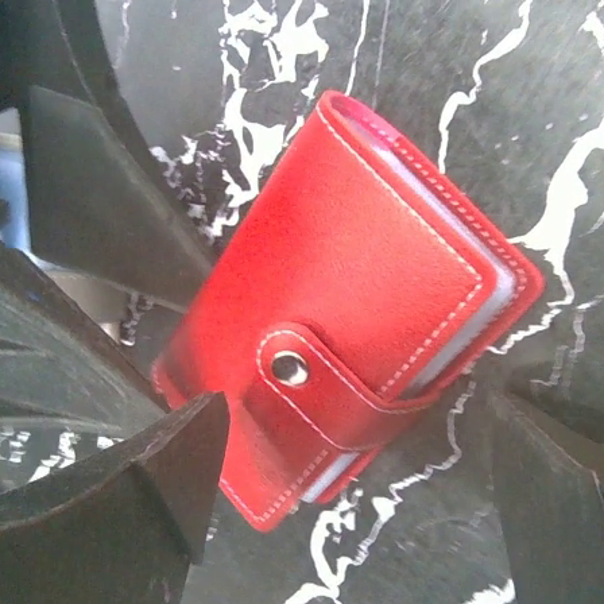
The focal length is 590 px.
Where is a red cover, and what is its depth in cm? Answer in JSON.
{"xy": [347, 283], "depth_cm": 12.9}
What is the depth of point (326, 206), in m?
0.14
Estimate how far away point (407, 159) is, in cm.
14.1
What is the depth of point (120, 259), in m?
0.20
